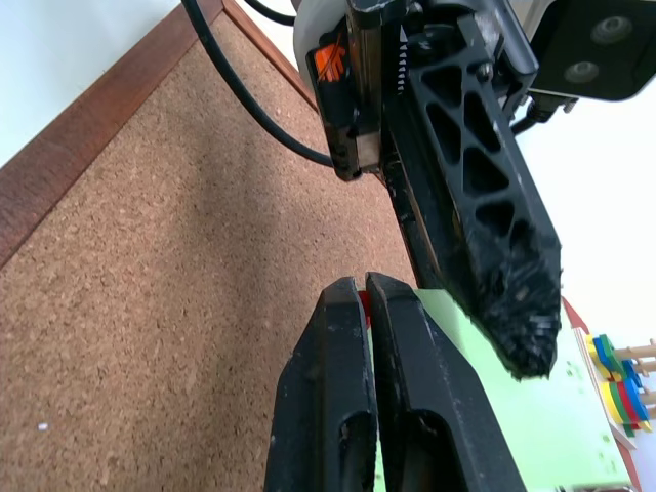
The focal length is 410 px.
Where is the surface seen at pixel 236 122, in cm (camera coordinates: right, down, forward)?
(-4.7, -6.9, 22.3)

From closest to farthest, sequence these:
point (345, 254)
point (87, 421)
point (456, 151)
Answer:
1. point (456, 151)
2. point (87, 421)
3. point (345, 254)

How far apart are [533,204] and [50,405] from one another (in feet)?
0.440

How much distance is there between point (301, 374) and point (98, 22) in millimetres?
196

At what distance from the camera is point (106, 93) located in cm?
16.2

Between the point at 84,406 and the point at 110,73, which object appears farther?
the point at 110,73

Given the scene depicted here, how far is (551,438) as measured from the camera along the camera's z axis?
0.313 ft

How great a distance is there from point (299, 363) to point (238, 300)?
0.370 feet

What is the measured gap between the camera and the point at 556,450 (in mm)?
95

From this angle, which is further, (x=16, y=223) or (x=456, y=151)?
(x=16, y=223)

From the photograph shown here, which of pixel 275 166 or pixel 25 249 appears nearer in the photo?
pixel 25 249

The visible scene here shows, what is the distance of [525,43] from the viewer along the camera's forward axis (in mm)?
101

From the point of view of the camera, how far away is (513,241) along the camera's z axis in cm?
8.5

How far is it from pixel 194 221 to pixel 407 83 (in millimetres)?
110

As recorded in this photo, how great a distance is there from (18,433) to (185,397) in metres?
0.049

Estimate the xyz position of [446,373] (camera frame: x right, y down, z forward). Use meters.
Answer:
(0.020, 0.020, 0.065)

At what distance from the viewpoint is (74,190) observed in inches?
5.47

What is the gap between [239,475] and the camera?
0.148 metres

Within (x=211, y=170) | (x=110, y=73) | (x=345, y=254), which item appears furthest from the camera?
(x=345, y=254)

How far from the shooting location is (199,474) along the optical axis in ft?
0.449

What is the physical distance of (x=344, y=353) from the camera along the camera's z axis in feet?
0.222

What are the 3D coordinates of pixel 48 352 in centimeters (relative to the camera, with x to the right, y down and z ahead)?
(-7.9, 3.0, 11.6)

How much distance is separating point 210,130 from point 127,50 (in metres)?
0.051
